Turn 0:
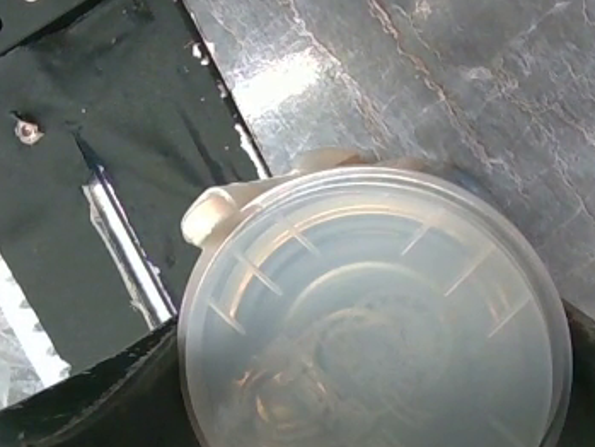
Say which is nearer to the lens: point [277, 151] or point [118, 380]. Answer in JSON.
{"estimate": "point [118, 380]"}

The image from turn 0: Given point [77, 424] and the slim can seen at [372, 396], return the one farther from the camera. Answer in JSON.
{"estimate": "slim can seen at [372, 396]"}

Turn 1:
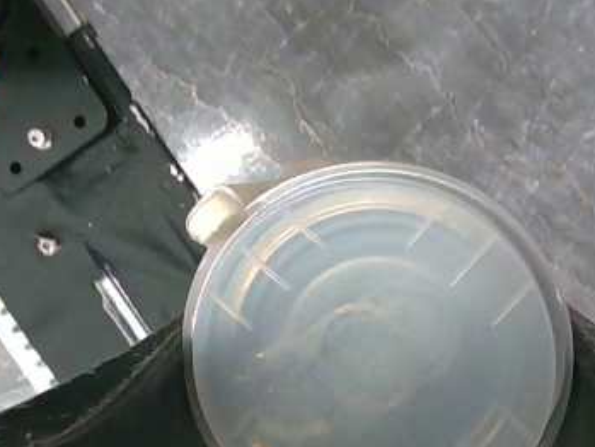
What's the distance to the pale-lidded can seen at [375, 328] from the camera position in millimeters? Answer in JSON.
{"estimate_mm": 112}

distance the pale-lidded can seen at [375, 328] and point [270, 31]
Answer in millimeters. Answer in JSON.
{"estimate_mm": 248}

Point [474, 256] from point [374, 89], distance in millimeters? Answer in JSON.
{"estimate_mm": 225}

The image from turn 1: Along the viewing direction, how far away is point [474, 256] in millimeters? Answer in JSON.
{"estimate_mm": 110}

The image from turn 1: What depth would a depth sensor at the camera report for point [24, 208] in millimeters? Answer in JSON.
{"estimate_mm": 353}

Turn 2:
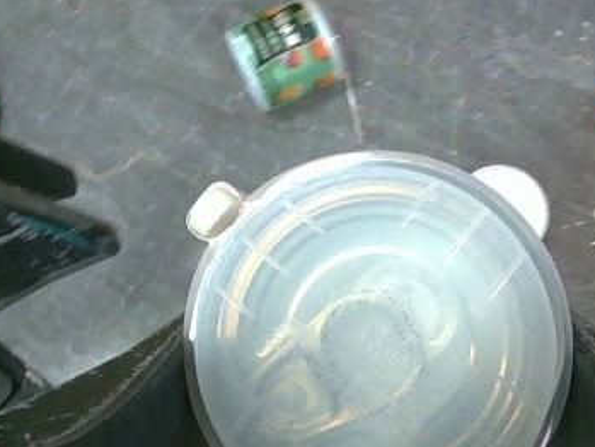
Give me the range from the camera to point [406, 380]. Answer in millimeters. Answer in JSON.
{"estimate_mm": 109}

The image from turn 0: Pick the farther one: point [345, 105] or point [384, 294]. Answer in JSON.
{"estimate": "point [345, 105]"}

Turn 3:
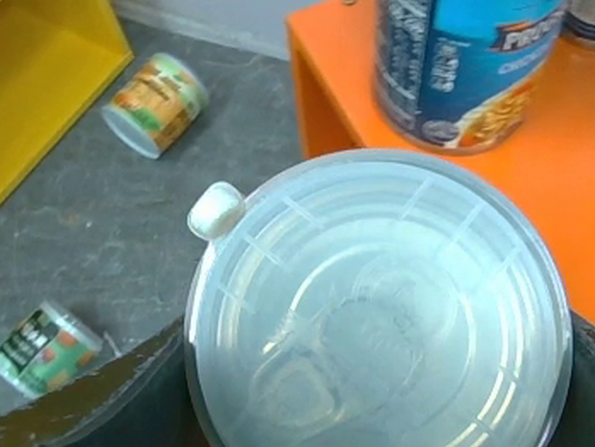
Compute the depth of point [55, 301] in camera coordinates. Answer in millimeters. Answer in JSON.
{"estimate_mm": 690}

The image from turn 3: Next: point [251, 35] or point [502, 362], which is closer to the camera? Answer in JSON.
{"estimate": "point [502, 362]"}

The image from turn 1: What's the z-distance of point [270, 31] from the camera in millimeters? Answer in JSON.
{"estimate_mm": 332}

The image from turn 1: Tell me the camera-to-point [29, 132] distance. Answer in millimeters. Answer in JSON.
{"estimate_mm": 346}

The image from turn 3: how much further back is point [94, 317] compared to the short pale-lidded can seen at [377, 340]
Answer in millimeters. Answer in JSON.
{"estimate_mm": 569}

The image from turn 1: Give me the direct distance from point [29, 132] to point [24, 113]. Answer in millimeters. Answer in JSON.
{"estimate_mm": 10}

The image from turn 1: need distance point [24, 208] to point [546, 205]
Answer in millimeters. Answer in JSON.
{"estimate_mm": 259}

